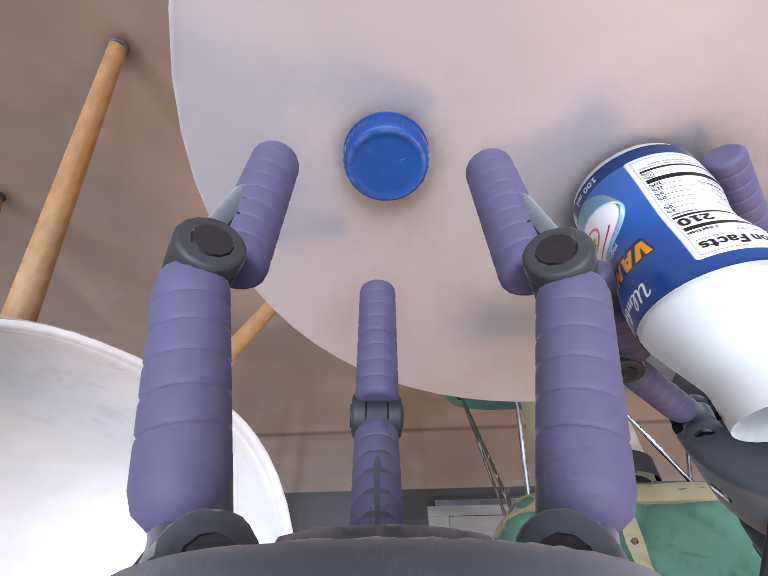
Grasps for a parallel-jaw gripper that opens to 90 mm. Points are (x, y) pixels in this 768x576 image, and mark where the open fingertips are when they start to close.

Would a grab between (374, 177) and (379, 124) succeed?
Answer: No

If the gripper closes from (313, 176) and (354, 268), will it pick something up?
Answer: No

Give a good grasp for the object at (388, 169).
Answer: [[316, 155], [456, 152]]

